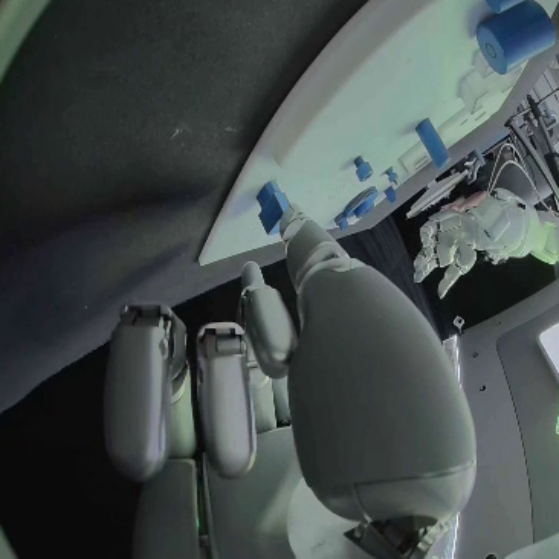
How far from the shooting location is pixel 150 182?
89 millimetres

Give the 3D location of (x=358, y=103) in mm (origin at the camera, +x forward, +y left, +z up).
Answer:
(90, -38, 76)

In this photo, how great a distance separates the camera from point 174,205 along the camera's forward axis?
0.373 ft

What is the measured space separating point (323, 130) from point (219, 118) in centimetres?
5.2

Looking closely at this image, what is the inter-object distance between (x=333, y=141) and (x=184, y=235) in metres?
0.113

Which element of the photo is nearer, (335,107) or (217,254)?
(335,107)

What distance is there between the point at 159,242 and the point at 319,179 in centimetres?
13.8

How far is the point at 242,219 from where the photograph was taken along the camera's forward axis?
0.543 feet

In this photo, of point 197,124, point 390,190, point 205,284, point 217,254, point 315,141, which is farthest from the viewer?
point 390,190

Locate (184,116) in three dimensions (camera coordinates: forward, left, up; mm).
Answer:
(73, 41, 55)

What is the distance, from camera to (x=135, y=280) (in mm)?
142

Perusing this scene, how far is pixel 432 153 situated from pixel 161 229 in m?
0.212

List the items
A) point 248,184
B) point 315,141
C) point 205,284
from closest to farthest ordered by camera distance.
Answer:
1. point 315,141
2. point 248,184
3. point 205,284

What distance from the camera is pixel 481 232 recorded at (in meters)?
0.237

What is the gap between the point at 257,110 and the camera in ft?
0.304

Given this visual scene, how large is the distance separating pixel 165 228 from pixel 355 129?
12.8cm

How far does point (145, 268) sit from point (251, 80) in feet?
0.408

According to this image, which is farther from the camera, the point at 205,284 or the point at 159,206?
the point at 205,284

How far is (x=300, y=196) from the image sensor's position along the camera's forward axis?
189 mm

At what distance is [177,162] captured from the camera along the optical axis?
0.091m

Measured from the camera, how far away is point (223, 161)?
11.0 centimetres

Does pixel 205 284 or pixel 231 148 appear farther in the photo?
pixel 205 284

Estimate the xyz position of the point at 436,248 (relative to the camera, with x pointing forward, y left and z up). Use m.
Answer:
(0.299, -0.276, 0.052)
